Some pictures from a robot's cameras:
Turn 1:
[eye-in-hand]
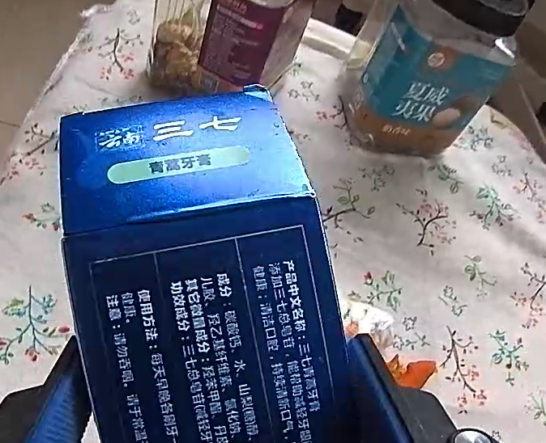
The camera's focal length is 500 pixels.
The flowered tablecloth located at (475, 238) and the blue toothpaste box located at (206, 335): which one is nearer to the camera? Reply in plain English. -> The blue toothpaste box is closer to the camera.
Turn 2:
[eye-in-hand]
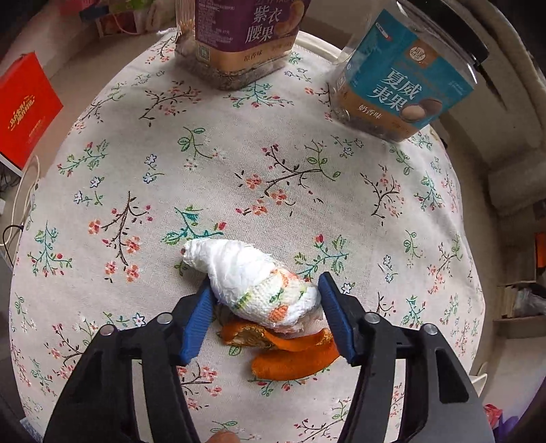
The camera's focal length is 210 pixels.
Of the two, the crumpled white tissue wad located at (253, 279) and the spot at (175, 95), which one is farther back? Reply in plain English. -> The spot at (175, 95) is the farther one.
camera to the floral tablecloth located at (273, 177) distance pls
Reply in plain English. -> Approximately 14.3 cm.
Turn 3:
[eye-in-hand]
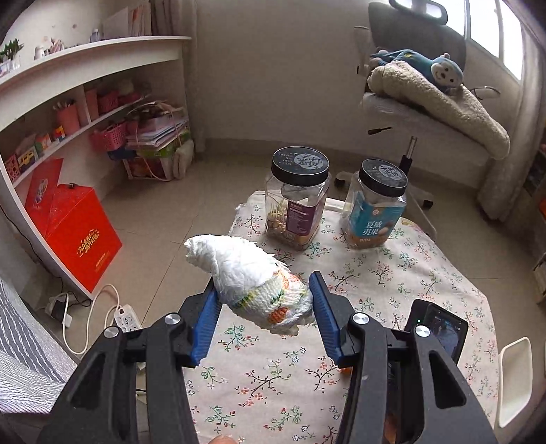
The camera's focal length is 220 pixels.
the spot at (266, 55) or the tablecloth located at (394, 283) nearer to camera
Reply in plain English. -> That would be the tablecloth located at (394, 283).
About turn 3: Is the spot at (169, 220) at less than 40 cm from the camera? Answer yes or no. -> No
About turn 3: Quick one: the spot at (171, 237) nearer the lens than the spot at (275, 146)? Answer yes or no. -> Yes
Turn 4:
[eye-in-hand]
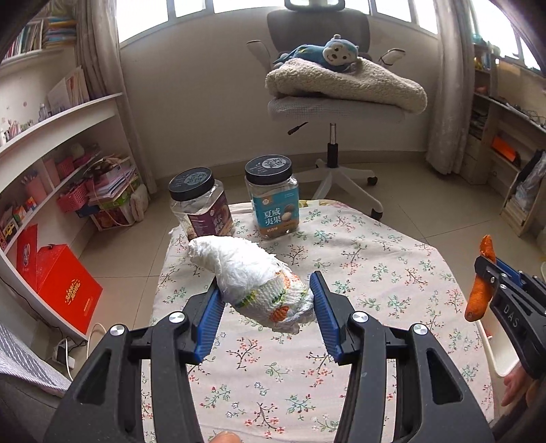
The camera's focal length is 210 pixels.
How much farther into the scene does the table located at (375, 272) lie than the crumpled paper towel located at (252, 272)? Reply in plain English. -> 26.8 cm, approximately.
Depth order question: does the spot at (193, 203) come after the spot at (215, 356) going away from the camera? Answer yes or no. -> Yes
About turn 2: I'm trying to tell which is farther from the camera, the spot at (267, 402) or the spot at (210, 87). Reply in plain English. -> The spot at (210, 87) is the more distant one.
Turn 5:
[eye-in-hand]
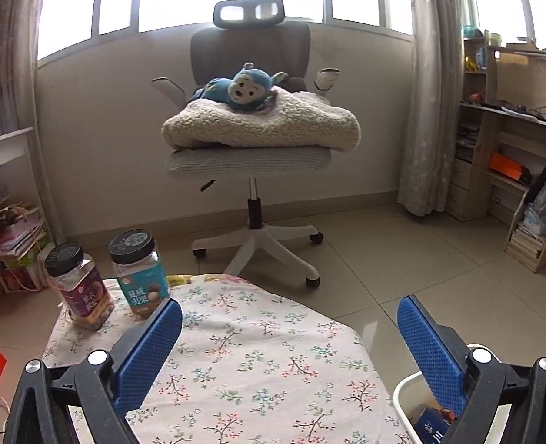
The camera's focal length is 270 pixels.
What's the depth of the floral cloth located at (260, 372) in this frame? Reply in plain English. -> Estimated at 37.3 cm.
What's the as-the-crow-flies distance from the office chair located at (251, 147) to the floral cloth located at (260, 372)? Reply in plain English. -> Approximately 54.0 cm.
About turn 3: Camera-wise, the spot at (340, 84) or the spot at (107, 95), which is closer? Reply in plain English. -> The spot at (107, 95) is closer to the camera.
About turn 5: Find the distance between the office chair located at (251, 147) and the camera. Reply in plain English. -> Estimated at 69.2 cm.
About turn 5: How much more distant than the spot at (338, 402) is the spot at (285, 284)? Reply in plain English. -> I'd say 66.4 cm.
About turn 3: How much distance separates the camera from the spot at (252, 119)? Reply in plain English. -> About 114.7 cm.
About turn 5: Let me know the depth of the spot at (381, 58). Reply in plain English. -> 122.0 cm, roughly.
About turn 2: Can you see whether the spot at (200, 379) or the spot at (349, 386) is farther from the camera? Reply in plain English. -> My answer is the spot at (349, 386).
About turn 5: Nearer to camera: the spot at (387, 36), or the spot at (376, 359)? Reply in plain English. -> The spot at (376, 359) sits closer.
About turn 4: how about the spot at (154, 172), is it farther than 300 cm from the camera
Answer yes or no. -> No
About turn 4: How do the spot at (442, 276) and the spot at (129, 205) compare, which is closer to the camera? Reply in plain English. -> Going with the spot at (442, 276).
